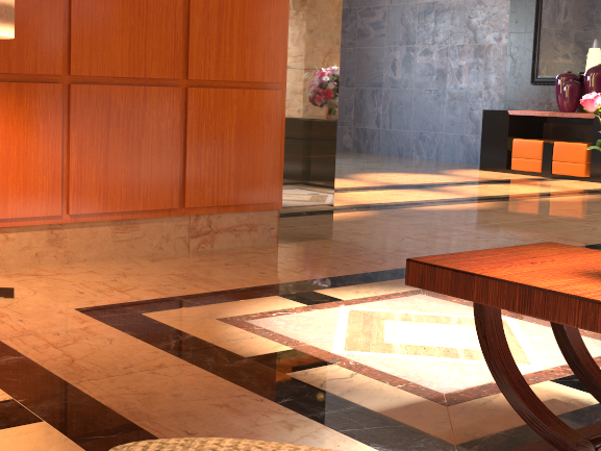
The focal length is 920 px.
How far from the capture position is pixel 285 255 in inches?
232

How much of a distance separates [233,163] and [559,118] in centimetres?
807

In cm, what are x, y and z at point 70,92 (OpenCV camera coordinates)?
(-131, -76, 513)

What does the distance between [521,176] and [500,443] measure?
33.2 ft

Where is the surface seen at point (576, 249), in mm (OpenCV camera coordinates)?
(916, 78, 3190)

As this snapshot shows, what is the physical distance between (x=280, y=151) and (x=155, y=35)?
124 cm

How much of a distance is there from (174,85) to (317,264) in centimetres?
139

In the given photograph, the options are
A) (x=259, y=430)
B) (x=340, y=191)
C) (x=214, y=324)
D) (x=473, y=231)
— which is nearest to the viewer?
(x=259, y=430)

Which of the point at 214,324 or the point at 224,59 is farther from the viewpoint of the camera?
the point at 224,59

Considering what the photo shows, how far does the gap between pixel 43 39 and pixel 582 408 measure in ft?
11.1

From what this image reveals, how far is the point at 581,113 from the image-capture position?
12.6m

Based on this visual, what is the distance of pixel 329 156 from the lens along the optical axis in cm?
652

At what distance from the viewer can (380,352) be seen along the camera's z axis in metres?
3.78

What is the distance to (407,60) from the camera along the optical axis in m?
15.4

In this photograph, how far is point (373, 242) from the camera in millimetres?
6577

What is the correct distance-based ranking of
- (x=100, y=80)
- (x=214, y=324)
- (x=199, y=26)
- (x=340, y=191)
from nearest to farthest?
(x=214, y=324), (x=100, y=80), (x=199, y=26), (x=340, y=191)

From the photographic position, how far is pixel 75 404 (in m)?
2.97

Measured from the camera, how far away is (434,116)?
1507cm

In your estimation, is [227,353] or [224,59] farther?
[224,59]

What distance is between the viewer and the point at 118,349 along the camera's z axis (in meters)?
3.62

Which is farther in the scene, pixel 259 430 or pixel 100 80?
pixel 100 80

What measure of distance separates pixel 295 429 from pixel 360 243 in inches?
146

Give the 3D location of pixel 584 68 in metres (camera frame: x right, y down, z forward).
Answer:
(3.85, -2.15, 12.94)
